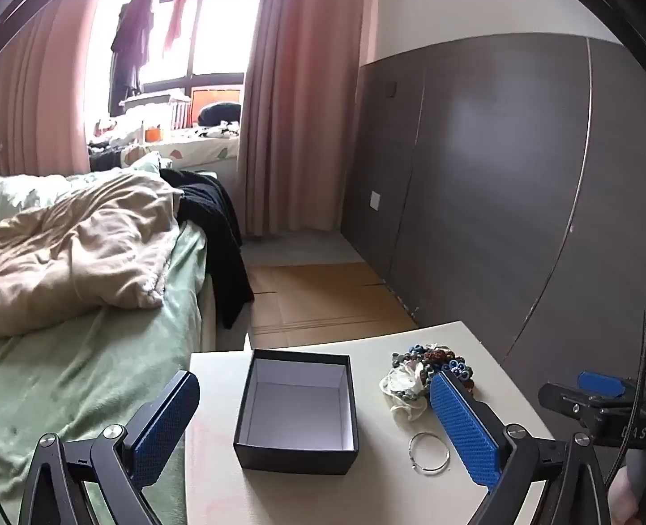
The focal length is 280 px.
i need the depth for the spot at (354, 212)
170 cm.

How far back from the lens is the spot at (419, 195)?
108 cm.

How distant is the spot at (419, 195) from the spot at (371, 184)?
44 cm.

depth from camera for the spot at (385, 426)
26 cm.

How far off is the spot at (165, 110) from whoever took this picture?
176 cm.

